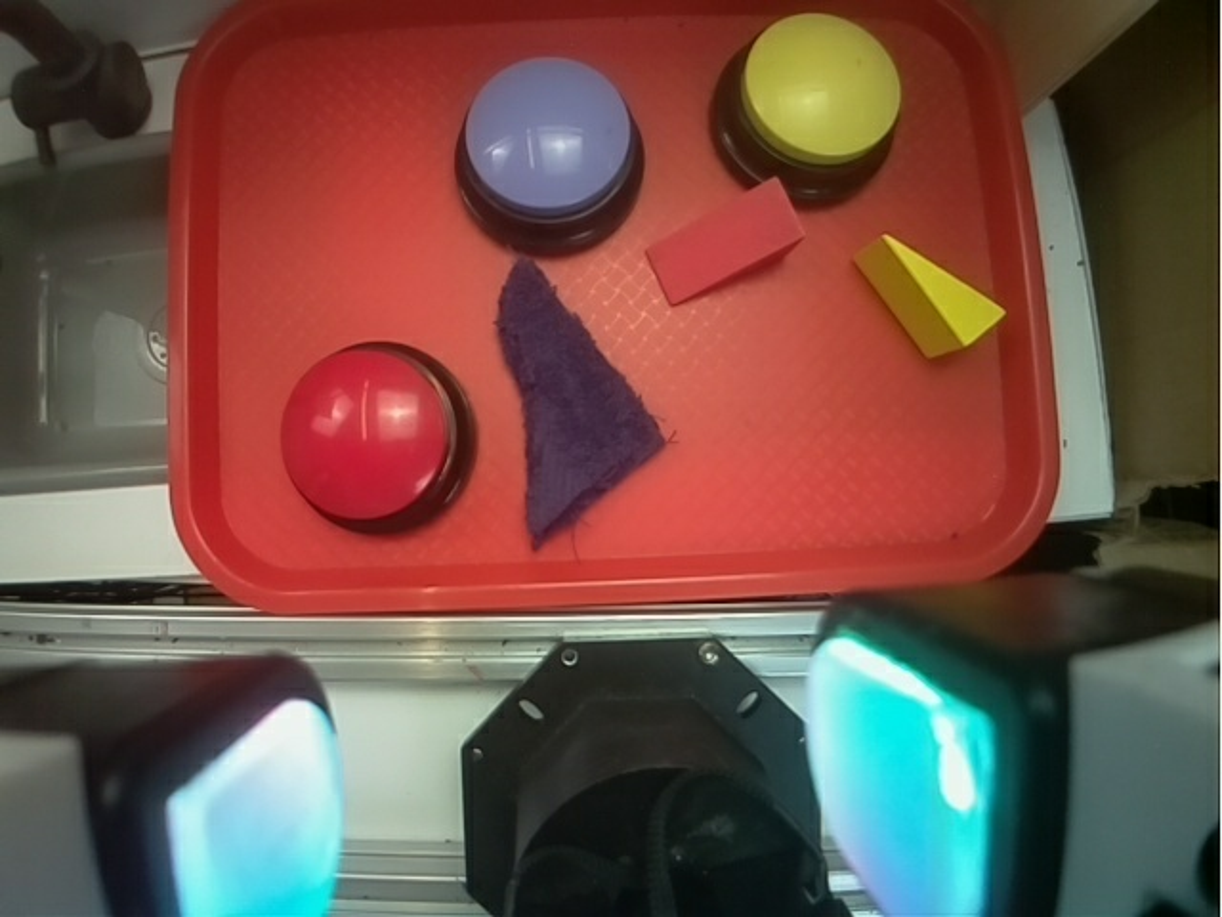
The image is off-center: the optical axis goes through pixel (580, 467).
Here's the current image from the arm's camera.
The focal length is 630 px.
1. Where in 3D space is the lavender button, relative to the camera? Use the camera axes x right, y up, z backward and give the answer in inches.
(-0.5, 5.3, -10.3)
